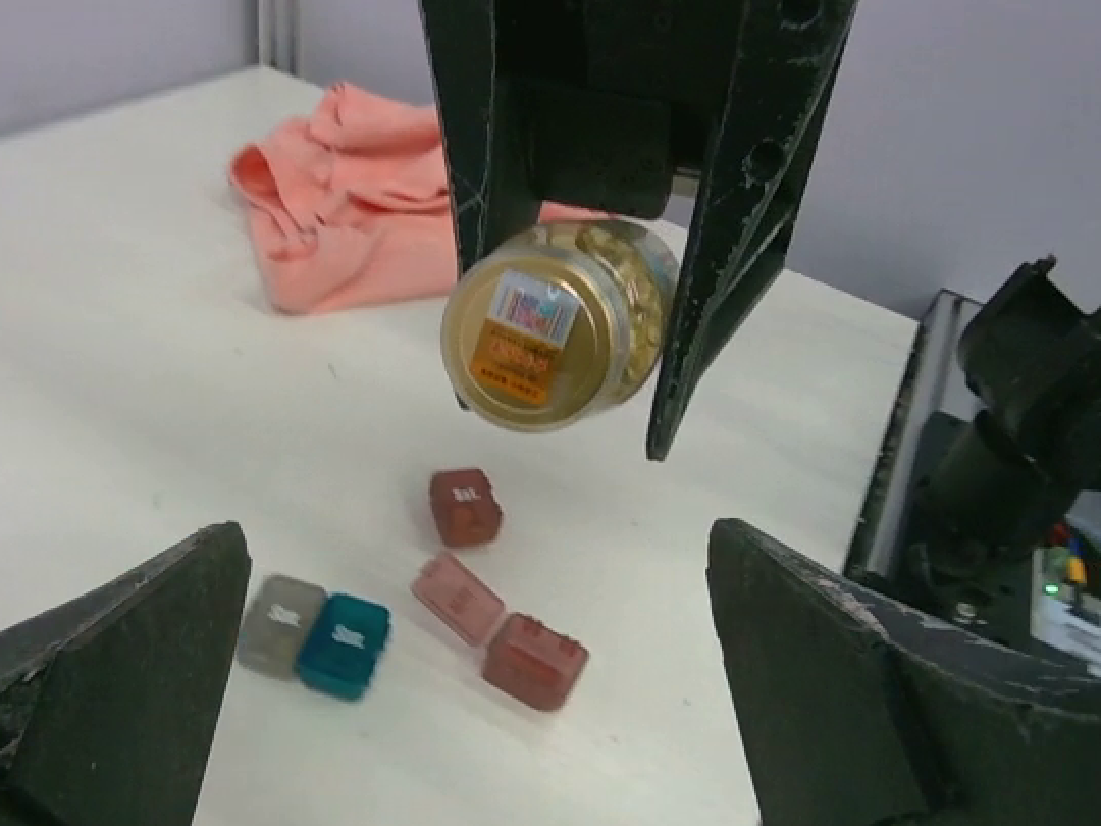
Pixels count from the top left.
To pick up the red box at (537, 661), how wide is it across (m)?
=> around 0.037 m
When you look at this photo, can you tell me which of the two, the grey box at (286, 604) or the jar at (553, 323), is positioned farther away from the camera that took it?
=> the grey box
